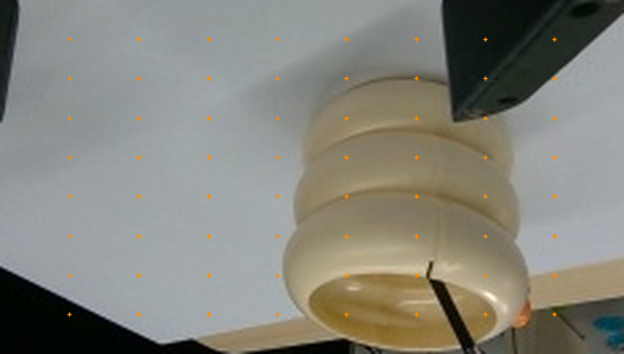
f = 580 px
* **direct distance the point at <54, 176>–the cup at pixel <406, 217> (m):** 0.274
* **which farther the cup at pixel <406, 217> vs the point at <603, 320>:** point at <603, 320>
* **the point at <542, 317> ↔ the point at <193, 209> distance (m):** 1.686
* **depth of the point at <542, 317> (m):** 1.844
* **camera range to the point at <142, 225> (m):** 0.433
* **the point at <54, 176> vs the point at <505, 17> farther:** point at <54, 176>
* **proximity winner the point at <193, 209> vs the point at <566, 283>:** point at <193, 209>
